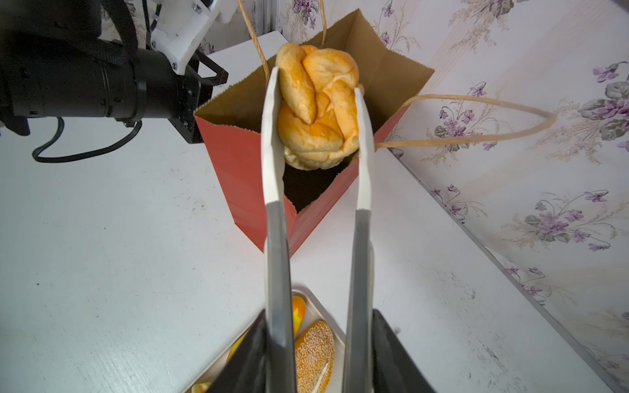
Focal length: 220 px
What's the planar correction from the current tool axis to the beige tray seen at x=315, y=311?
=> 0.3 centimetres to the left and 23.5 centimetres down
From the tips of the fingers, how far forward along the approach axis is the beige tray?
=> Approx. 18.3 centimetres
